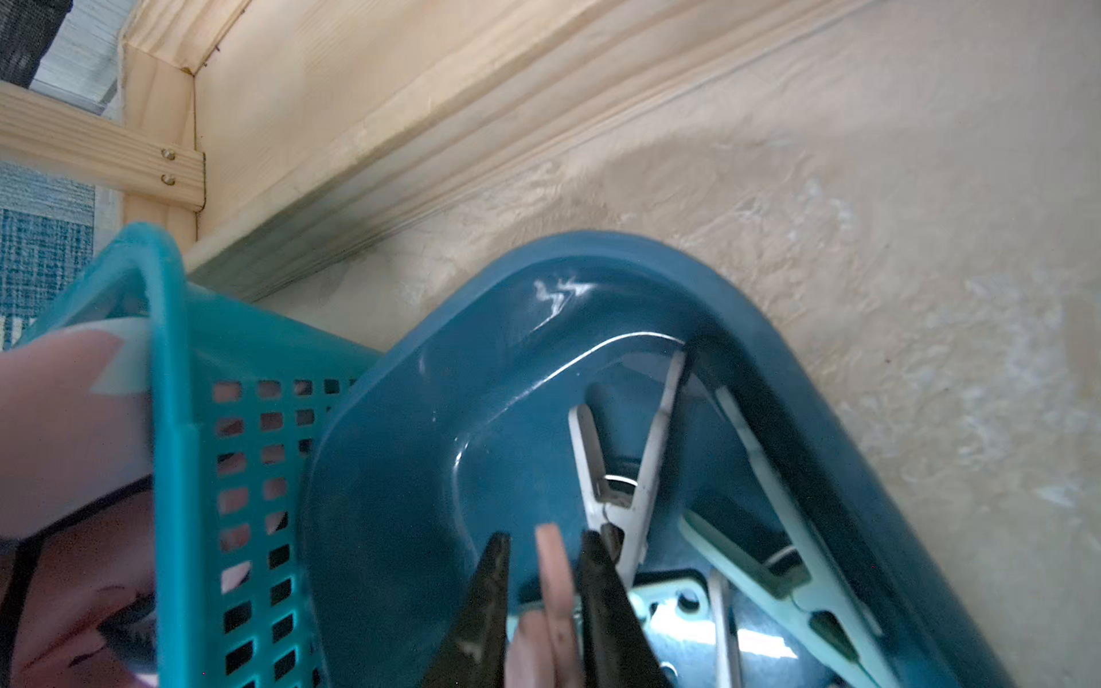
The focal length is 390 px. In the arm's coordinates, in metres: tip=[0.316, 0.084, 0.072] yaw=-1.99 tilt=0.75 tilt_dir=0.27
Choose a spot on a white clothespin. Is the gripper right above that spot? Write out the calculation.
White clothespin: pixel (625, 476)
Going straight down, the gripper lands at: (552, 557)
Offset right in the picture ~ 0.001 m
Offset up in the picture ~ 0.008 m
Picture right, in the arm's axes = (cos(yaw), sin(yaw)) = (cos(-1.99), sin(-1.99)) = (-0.407, -0.913)
Picture up, in the arm's axes = (-sin(yaw), cos(yaw)) = (0.913, -0.407)
Move = offset right * picture right + offset up * picture up = 0.001 * (-0.407, -0.913) + 0.008 * (0.913, -0.407) = (0.007, -0.004) m
Goal = tip + move = (0.316, 0.084) + (0.007, -0.004) = (0.323, 0.080) m
Length of the move = sqrt(0.007**2 + (-0.004)**2) = 0.008 m
Lined up (within 0.02 m)? 0.008 < 0.02, so yes
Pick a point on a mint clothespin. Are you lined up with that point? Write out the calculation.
Mint clothespin: pixel (817, 591)
Going straight down, the gripper lands at: (552, 557)
Offset right in the picture ~ 0.057 m
Offset up in the picture ~ -0.011 m
Picture right, in the arm's axes = (cos(yaw), sin(yaw)) = (cos(-1.99), sin(-1.99)) = (-0.407, -0.913)
Picture up, in the arm's axes = (-sin(yaw), cos(yaw)) = (0.913, -0.407)
Move = offset right * picture right + offset up * picture up = 0.057 * (-0.407, -0.913) + (-0.011) * (0.913, -0.407) = (-0.033, -0.048) m
Goal = tip + move = (0.316, 0.084) + (-0.033, -0.048) = (0.283, 0.036) m
Length of the move = sqrt((-0.033)**2 + (-0.048)**2) = 0.058 m
Lined up (within 0.02 m)? 0.058 >= 0.02, so no
